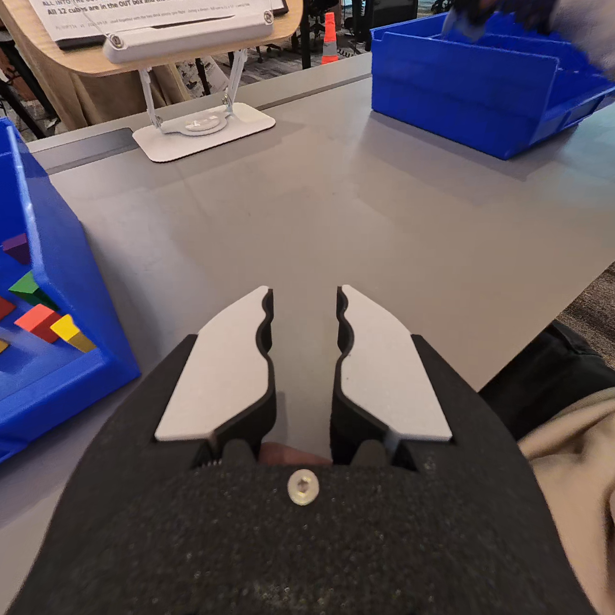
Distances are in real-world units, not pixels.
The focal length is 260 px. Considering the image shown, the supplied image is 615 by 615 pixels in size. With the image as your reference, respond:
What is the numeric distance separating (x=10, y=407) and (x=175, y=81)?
1.817m

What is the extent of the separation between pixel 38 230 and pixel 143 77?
0.341 metres

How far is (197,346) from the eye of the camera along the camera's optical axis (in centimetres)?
8.7

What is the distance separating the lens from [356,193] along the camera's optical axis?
319 millimetres

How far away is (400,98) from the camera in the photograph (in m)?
0.414

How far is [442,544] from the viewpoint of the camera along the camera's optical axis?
4.2cm

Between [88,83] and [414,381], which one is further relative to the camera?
[88,83]

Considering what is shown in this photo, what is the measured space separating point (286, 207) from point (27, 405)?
27.3 centimetres

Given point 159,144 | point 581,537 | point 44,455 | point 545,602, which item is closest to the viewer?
point 545,602

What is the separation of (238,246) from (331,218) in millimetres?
107

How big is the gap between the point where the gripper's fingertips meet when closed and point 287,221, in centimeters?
17.6

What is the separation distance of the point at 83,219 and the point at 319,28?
5604 millimetres

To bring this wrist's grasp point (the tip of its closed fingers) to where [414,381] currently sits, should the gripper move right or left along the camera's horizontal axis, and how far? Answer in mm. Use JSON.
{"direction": "right", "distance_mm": 33}

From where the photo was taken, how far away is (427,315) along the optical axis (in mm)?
209

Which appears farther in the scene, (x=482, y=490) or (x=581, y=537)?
(x=581, y=537)

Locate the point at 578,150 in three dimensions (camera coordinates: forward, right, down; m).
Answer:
(0.347, 0.364, -0.211)

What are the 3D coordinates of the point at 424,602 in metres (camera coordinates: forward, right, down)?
(0.037, 0.017, 0.042)

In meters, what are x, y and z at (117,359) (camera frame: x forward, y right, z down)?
(0.148, -0.109, 0.030)

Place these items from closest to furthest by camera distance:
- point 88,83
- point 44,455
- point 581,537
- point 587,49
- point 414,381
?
point 414,381
point 44,455
point 581,537
point 587,49
point 88,83

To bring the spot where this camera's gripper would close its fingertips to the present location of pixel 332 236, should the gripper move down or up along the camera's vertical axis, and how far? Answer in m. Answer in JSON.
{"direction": "up", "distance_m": 0.065}

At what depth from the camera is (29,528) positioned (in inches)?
5.61

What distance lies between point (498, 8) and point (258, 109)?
1.279 feet

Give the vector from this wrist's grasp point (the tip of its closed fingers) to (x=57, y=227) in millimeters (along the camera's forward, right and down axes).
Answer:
(39, -176, -47)

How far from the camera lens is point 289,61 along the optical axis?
3590 millimetres

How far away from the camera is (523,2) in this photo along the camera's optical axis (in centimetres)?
30.6

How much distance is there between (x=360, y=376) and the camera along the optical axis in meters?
0.076
